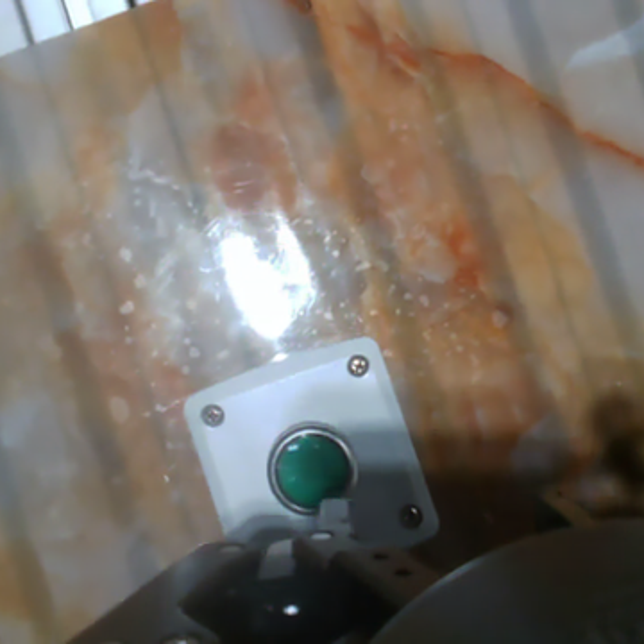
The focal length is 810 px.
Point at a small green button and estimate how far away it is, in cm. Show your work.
Pixel: (313, 462)
Opposite edges: (277, 488), (345, 452)
Apparent size = √((345 − 277)² + (488 − 452)²) = 77 px
True size ≈ 2.5 cm
Distance from the camera = focal length × true size ÷ apparent size = 810 × 2.5 ÷ 77 = 26.3 cm
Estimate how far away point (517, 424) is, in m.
0.347
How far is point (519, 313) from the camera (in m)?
0.348
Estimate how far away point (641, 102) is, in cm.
35.3
